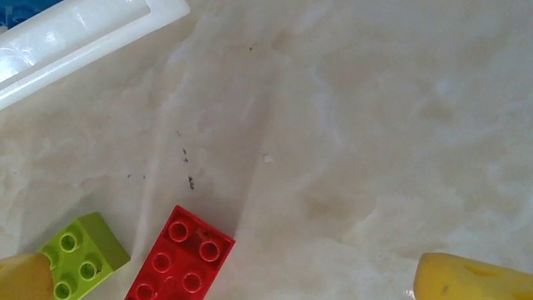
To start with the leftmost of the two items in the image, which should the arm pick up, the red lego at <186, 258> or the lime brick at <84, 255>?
The lime brick.

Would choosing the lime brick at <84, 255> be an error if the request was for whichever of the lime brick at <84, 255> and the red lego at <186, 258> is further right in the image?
Yes.

